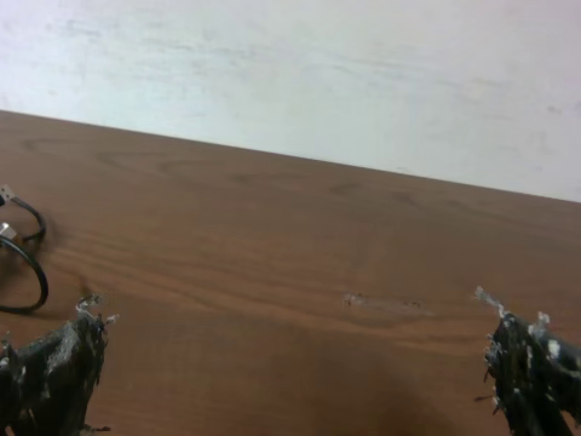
[request] So how far away from us is point <9, 130> in this picture? Answer in a sentence.
[reply] The depth is 578 millimeters.
[request] Check: point <61, 348> nearer than 35 millimeters to camera?
[reply] no
[request] Along the viewing direction, how far away is point <264, 322>? Answer in a sentence.
[reply] Point <264, 322> sits about 322 millimeters away.
[request] camera to point <199, 225> distance pls
Tell me briefly.
[reply] Roughly 429 millimeters.
[request] Tell me how far it is between point <264, 322> and point <61, 348>. Answer in a sentence.
[reply] It's about 255 millimeters.
[request] How far does point <366, 141> lie from the point of view of this shot? Tell me briefly.
[reply] Roughly 591 millimeters from the viewpoint.
[request] Find the distance between point <9, 32> and the camera. Answer in a sentence.
[reply] It's roughly 570 millimeters from the lens.
